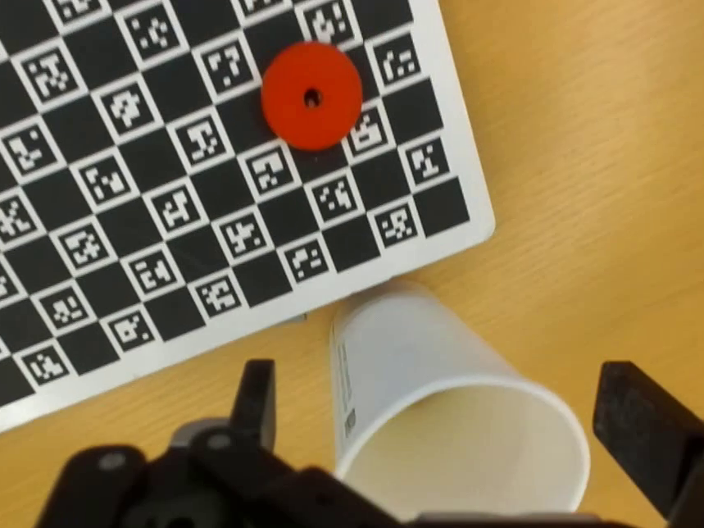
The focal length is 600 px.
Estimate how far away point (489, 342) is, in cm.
30.1
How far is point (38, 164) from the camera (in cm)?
22.4
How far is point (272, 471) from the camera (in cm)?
10.6
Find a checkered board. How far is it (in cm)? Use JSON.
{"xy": [69, 220], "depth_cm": 23.3}
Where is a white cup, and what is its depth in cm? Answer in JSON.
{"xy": [462, 441], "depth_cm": 24.2}
